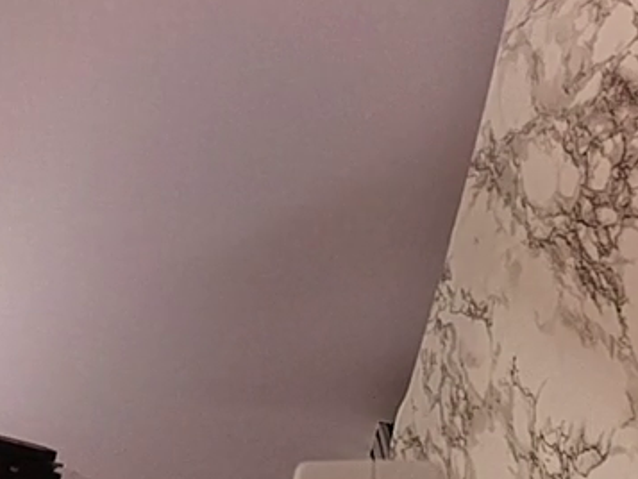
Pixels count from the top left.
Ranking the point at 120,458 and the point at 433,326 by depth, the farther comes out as the point at 120,458.
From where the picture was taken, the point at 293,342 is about 72.6 cm away.
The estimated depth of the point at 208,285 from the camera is 71.4 cm.
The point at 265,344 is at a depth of 72.6 cm.
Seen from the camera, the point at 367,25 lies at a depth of 66.6 cm.
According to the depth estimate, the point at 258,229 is 70.3 cm from the camera.
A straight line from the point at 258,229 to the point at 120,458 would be 36.1 cm long.
